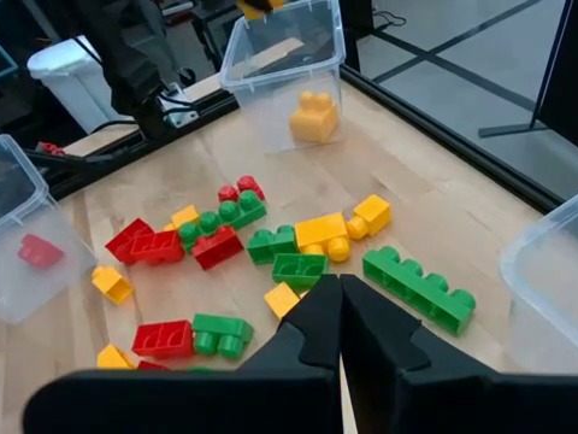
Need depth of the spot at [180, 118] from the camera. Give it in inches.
30.8 inches

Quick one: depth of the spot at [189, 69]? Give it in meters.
2.804 meters

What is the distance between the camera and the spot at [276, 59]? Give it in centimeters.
76.4 centimeters

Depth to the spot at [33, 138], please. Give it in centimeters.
269.0 centimeters

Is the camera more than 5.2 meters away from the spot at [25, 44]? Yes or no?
No

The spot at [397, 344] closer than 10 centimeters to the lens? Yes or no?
Yes

